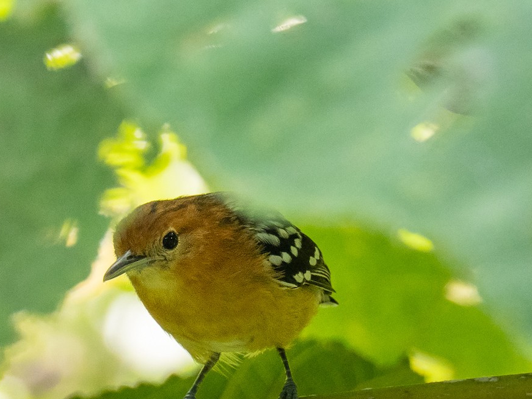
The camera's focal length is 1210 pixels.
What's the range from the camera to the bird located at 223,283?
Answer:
260 mm
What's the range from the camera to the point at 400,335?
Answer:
244 mm
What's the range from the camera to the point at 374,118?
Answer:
119 mm
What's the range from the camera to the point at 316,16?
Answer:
121 mm
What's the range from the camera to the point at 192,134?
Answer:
118 mm
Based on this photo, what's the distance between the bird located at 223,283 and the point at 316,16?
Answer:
142 mm
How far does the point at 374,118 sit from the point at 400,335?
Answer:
132 mm
